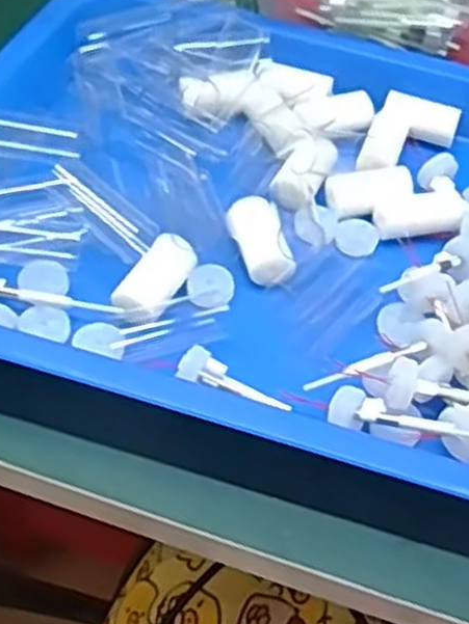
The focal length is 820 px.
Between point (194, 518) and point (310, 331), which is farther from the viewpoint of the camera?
point (310, 331)

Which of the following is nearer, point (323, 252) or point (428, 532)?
point (428, 532)

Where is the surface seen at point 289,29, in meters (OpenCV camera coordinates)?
(0.032, -0.154, 0.469)

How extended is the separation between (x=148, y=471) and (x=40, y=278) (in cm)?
10.8

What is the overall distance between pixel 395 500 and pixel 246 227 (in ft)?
0.470

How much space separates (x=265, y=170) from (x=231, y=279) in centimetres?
6.8

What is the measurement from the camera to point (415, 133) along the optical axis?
1.441ft

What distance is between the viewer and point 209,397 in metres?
0.327

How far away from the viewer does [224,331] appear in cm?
35.7

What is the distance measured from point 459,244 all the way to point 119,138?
0.581 feet

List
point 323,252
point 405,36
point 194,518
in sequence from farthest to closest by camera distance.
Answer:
point 405,36, point 323,252, point 194,518

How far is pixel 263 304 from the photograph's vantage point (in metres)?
0.367

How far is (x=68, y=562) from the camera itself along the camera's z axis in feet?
3.290

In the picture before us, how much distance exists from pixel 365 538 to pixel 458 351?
0.084 meters

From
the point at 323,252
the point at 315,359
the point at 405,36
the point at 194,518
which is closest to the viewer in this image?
the point at 194,518

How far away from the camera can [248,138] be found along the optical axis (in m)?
0.422

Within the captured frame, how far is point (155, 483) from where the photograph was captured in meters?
0.314

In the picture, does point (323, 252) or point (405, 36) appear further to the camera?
point (405, 36)

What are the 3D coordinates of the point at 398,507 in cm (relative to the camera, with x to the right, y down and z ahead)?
(6.8, 8.1, 33.0)

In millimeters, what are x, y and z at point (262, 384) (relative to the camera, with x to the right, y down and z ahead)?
(12, 30, 333)

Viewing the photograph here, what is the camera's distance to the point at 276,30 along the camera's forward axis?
46.4 cm

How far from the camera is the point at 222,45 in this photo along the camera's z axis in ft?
1.437

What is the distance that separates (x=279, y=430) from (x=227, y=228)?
0.373 feet
